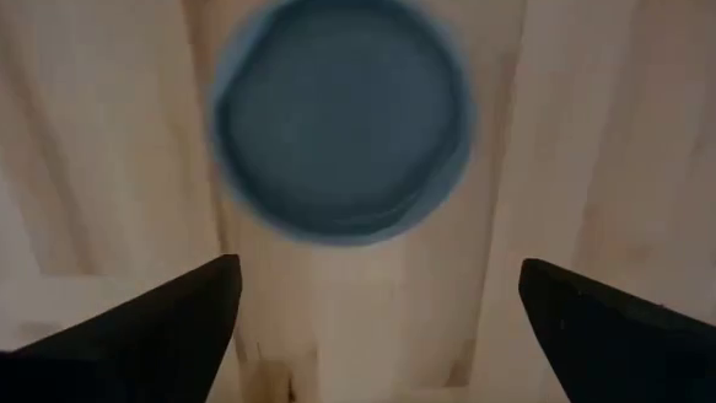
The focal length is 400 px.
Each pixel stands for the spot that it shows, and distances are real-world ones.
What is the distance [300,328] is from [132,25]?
0.17 metres

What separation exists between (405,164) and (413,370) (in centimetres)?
13.6

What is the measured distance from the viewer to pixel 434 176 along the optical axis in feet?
0.66

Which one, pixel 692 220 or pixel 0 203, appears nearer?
pixel 0 203

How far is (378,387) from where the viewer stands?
0.25m

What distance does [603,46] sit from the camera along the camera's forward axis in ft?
0.60

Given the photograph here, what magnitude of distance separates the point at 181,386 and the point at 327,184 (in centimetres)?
13.4

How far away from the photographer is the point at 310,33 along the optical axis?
0.17 m

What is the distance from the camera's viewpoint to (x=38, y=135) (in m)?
0.18

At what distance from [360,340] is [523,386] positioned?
4.74 inches

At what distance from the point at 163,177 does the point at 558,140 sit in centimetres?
19.5

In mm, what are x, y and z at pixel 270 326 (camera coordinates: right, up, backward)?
(-50, -72, -227)

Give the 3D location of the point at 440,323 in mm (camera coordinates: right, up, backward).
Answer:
(49, -73, -237)

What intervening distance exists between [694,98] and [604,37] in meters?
0.06

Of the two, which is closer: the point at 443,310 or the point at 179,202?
the point at 179,202

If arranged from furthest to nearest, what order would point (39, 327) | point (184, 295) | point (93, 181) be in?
point (39, 327) → point (93, 181) → point (184, 295)

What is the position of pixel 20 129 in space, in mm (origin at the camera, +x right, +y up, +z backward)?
(-152, 32, -176)

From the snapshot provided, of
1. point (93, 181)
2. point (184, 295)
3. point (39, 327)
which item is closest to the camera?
point (184, 295)

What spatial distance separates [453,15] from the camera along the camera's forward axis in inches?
6.85

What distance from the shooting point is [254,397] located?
0.811 feet

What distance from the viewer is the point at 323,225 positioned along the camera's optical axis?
207 millimetres

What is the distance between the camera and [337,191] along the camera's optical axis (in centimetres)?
20.2

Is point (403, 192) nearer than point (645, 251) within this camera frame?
Yes
